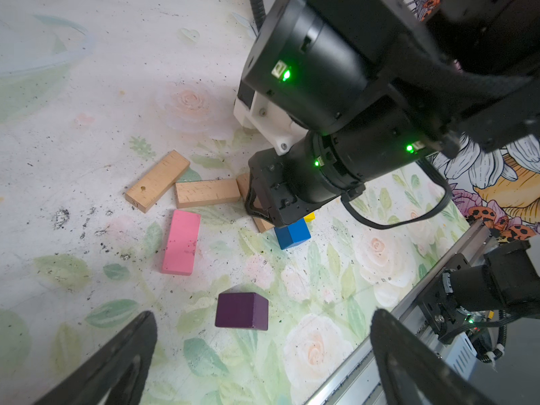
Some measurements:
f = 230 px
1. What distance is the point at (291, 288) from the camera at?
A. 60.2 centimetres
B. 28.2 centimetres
B
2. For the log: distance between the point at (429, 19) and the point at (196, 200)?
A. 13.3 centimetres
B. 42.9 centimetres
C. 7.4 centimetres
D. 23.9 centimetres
D
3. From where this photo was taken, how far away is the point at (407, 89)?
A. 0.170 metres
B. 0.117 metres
B
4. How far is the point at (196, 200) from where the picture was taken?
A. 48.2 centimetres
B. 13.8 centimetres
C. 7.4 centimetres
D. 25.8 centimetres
D
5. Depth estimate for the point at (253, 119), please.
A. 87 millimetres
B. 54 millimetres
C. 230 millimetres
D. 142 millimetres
C
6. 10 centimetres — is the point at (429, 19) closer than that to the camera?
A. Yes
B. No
B
